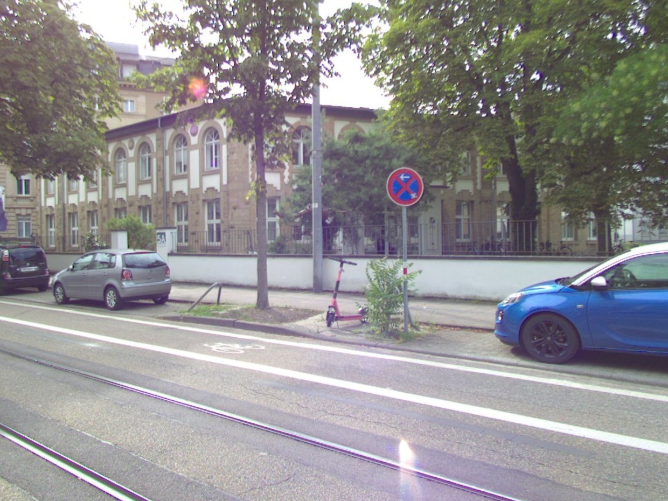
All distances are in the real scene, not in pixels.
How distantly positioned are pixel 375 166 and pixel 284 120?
10190 mm

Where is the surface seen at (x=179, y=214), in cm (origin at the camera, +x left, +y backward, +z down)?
(834, -2818, -187)

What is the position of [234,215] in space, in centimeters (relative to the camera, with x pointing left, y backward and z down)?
(474, -2496, -159)

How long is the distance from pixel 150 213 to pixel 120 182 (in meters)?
3.06

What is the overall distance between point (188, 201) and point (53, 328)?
1828 centimetres

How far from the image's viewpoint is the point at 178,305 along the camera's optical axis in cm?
1360

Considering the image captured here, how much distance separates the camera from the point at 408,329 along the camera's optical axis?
9.30m

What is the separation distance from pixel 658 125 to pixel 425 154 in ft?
25.0

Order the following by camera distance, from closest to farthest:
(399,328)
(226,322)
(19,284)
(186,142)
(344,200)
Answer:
(399,328), (226,322), (19,284), (344,200), (186,142)

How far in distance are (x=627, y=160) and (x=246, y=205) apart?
14.9 m

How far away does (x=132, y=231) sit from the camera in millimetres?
21133

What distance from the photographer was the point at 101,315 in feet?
38.3

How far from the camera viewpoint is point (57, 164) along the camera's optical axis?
18594mm

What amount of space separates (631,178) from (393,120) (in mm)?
8303

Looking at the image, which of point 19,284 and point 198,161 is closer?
point 19,284

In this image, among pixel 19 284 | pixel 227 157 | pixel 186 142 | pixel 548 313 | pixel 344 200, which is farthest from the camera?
pixel 186 142

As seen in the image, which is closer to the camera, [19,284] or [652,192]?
[19,284]

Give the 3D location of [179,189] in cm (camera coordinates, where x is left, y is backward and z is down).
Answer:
(811, -2731, -311)

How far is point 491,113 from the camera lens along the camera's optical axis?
74.9 ft

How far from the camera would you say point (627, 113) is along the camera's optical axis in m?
15.9

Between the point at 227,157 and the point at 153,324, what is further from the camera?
the point at 227,157

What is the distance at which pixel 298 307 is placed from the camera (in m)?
11.7

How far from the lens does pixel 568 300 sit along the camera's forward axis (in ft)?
23.0
